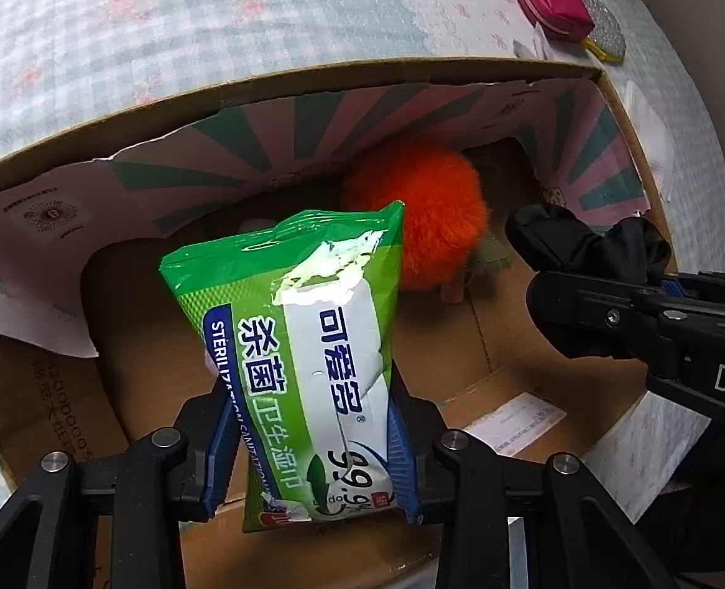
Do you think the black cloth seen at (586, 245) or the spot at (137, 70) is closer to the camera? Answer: The black cloth seen at (586, 245) is nearer.
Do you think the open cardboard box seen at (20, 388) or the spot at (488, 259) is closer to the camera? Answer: The open cardboard box seen at (20, 388) is nearer.
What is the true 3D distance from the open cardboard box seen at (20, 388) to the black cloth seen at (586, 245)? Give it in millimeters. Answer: Roughly 218 mm in a straight line.
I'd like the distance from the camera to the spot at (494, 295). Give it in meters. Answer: It's 0.238 m away.
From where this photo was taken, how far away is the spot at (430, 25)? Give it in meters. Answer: Estimated at 0.242 m.
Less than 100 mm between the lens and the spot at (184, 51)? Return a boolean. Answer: False
